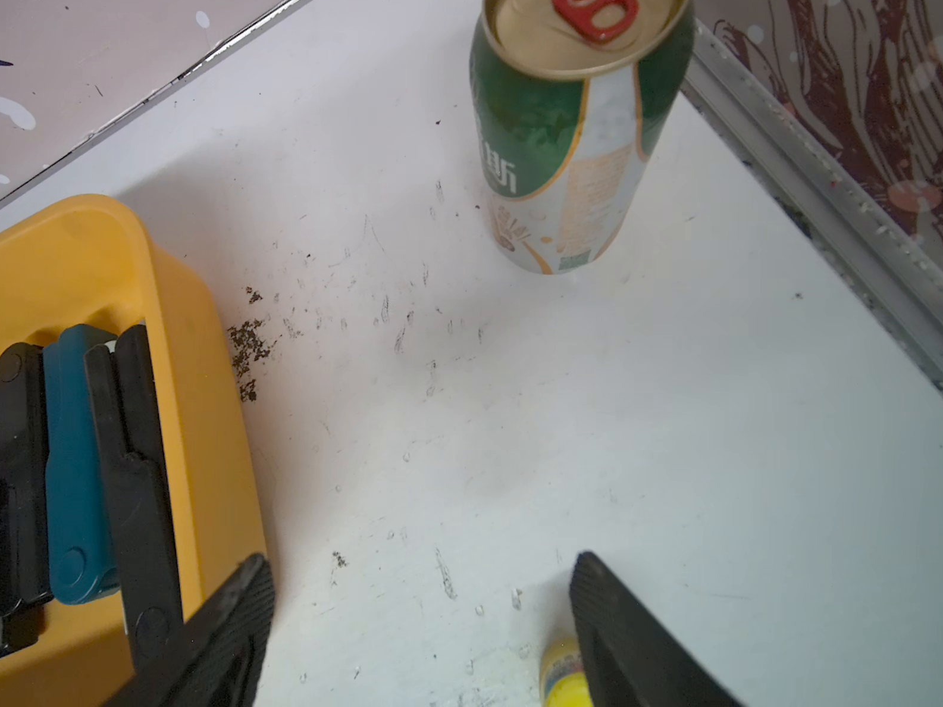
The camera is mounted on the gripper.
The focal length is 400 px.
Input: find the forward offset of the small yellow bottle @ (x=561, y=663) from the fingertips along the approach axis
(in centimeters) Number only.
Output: 2.5
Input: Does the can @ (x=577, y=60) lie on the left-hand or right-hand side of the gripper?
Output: right
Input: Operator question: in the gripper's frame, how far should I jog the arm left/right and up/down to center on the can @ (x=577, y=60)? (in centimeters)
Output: 4.0 right, 10.3 up
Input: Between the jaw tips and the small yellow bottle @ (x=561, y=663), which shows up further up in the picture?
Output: the jaw tips
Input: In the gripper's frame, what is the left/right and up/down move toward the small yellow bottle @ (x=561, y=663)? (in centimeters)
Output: 5.3 right, 8.4 down
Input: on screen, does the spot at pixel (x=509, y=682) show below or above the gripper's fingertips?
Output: below
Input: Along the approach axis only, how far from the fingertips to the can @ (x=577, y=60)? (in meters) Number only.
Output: 0.065
